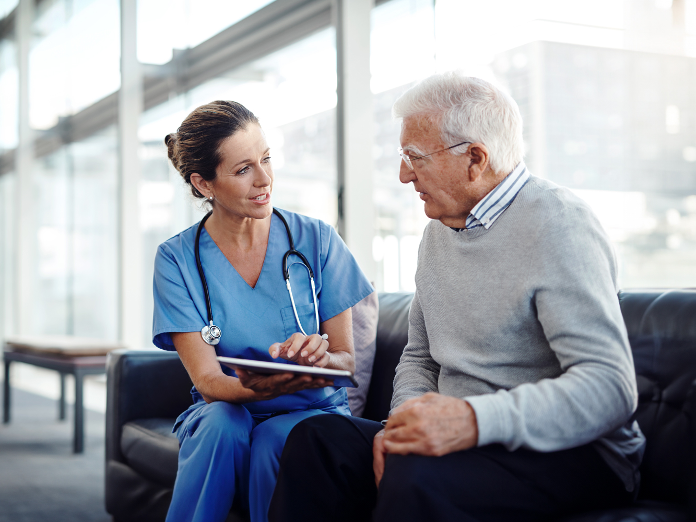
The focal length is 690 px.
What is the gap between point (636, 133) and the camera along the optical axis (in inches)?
88.9

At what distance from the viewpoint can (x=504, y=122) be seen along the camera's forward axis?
4.24 feet

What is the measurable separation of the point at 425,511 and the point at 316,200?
9.58 feet

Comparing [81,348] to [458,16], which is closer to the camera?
[458,16]

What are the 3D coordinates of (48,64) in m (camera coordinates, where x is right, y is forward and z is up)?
(-2.89, 6.61, 1.89)

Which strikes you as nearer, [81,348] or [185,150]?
[185,150]

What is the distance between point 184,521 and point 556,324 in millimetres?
854

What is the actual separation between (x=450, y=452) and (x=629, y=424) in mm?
363

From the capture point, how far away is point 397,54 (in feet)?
10.5

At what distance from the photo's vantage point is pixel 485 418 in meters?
1.03

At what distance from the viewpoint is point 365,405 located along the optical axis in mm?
1978

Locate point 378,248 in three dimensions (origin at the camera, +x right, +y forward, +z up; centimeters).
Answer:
(15, 326, 6)

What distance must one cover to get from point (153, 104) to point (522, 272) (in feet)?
13.9

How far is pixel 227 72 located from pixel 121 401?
272 centimetres

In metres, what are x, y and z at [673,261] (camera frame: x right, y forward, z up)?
(1.02, 2.18, 0.00)

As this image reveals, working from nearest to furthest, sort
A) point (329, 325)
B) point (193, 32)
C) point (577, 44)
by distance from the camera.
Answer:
point (329, 325), point (577, 44), point (193, 32)

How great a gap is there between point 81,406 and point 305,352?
90.3 inches

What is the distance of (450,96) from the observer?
4.25 ft

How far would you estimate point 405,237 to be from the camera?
10.6 feet

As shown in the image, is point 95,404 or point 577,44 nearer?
point 577,44

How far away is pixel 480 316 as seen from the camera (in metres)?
1.25

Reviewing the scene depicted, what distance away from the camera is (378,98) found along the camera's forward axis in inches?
128

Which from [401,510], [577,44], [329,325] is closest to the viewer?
[401,510]
